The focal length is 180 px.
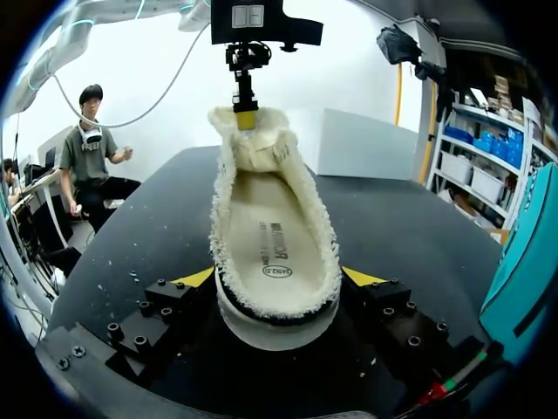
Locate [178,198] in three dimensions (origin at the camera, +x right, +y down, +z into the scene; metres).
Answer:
(-0.152, -0.013, 0.246)

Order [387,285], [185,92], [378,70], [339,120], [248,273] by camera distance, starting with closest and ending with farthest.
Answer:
[387,285] → [248,273] → [339,120] → [185,92] → [378,70]

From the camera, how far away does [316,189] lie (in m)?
0.303

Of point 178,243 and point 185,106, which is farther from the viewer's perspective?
point 185,106

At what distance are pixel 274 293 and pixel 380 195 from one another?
11.40 inches

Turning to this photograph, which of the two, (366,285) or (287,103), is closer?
(366,285)

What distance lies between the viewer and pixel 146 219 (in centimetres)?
19.0

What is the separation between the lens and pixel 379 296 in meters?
0.068

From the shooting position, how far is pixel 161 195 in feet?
0.822

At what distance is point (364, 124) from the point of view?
0.339 meters

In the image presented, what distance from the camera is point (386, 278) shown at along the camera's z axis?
13.4cm

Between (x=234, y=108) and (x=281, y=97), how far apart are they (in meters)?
1.428

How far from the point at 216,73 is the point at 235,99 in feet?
4.371

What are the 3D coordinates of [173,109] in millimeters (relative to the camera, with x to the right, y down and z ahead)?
(-842, -775, 1140)

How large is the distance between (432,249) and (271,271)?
204 mm

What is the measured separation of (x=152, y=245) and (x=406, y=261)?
26.0 cm

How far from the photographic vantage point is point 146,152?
1.236 metres

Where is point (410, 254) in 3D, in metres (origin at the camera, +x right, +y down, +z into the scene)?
(0.143, 0.052, 0.160)

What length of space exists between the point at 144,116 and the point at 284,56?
128.3 cm

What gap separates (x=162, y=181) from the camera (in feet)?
1.009

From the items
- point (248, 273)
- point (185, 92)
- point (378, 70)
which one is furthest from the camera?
point (378, 70)

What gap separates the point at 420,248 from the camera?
169mm

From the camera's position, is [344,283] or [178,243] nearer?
[344,283]
